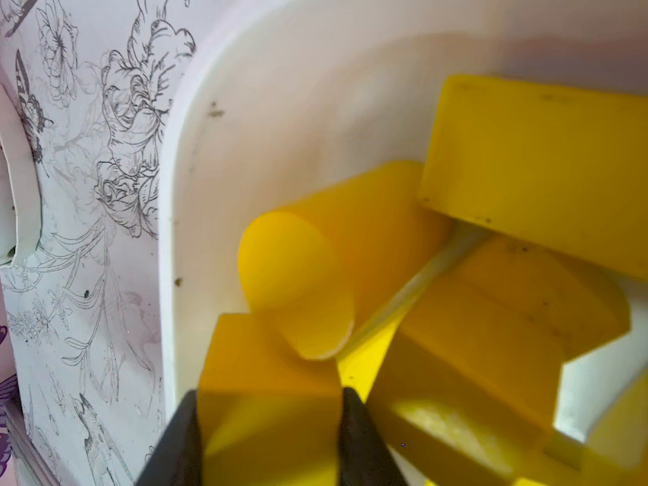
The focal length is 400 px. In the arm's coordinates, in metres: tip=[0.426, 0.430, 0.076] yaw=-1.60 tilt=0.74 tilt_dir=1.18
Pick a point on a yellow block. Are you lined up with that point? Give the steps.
Yellow block: pixel (263, 422)
Where the gripper would land if it went straight down: (270, 413)
Offset right in the image ≈ 0.007 m
Offset up in the image ≈ 0.007 m, after correcting for the viewing angle (in raw pixels, the point is below the landing spot)
Image right, in the arm's axes = (cos(yaw), sin(yaw)) = (cos(-1.60), sin(-1.60)) = (-0.029, -1.000)
Image up, in the arm's axes = (-sin(yaw), cos(yaw)) = (1.000, -0.029)
Move = offset right × image right + offset up × image up = 0.007 × (-0.029, -1.000) + 0.007 × (1.000, -0.029) = (0.007, -0.007) m
Goal = tip + move = (0.426, 0.430) + (0.007, -0.007) = (0.433, 0.423) m
Length of the move = √(0.007² + (-0.007)²) = 0.010 m
Lined up (within 0.02 m)? 0.010 < 0.02, so yes
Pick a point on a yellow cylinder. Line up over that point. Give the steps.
Yellow cylinder: pixel (295, 261)
Where the gripper would land if it went straight down: (270, 413)
Offset right in the image ≈ 0.010 m
Offset up in the image ≈ 0.039 m
Image right, in the arm's axes = (cos(yaw), sin(yaw)) = (cos(-1.60), sin(-1.60)) = (-0.029, -1.000)
Image up, in the arm's axes = (-sin(yaw), cos(yaw)) = (1.000, -0.029)
Move = offset right × image right + offset up × image up = 0.010 × (-0.029, -1.000) + 0.039 × (1.000, -0.029) = (0.039, -0.011) m
Goal = tip + move = (0.426, 0.430) + (0.039, -0.011) = (0.465, 0.419) m
Length of the move = √(0.039² + (-0.011)²) = 0.041 m
Lined up to begin with (within 0.02 m)? 0.041 ≥ 0.02, so no
